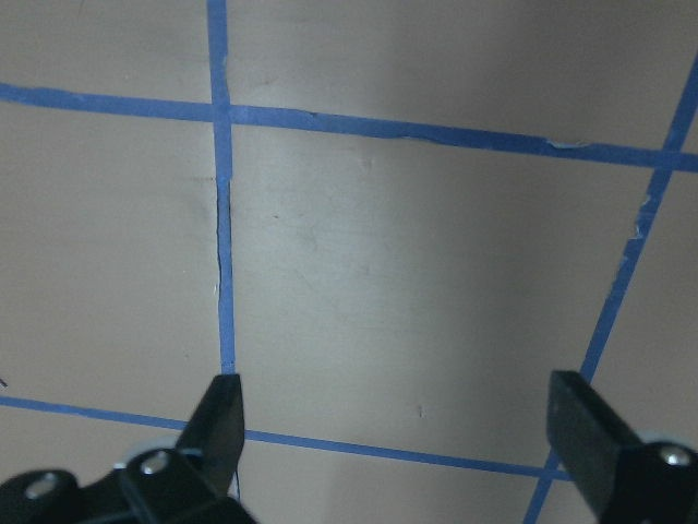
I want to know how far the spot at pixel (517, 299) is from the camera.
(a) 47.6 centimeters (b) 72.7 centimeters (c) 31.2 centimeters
c
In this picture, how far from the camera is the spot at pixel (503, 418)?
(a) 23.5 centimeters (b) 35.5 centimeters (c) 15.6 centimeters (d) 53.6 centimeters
b
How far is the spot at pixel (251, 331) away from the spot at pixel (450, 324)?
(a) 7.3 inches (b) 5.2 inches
b
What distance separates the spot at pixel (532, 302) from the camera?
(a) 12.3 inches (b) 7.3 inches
a
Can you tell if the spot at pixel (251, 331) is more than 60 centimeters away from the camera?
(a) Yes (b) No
b
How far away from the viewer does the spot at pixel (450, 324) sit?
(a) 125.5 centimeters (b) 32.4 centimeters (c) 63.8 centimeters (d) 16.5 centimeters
b
